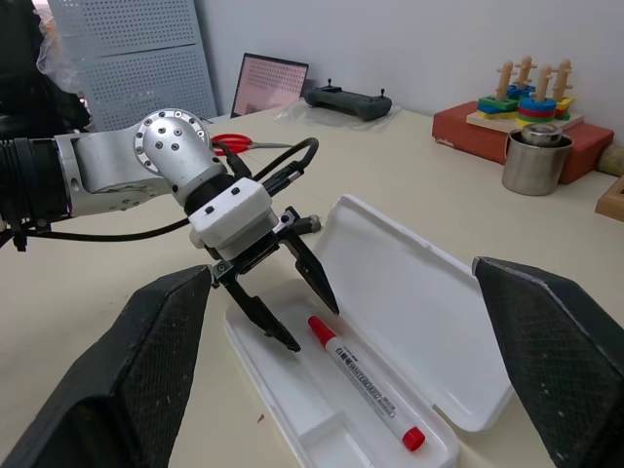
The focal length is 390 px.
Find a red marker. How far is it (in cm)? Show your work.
Location: (373, 390)
Opposite edges: (312, 315), (418, 446)
Span in pixels = sqrt((418 - 312)^2 + (446 - 315)^2) = 169 px
True span ≈ 12.9 cm
Distance = focal length * true span / span in pixels = 390 * 12.9 / 169 = 29.8 cm
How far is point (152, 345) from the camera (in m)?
0.07
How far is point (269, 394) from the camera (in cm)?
28.5
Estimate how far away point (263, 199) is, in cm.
23.7
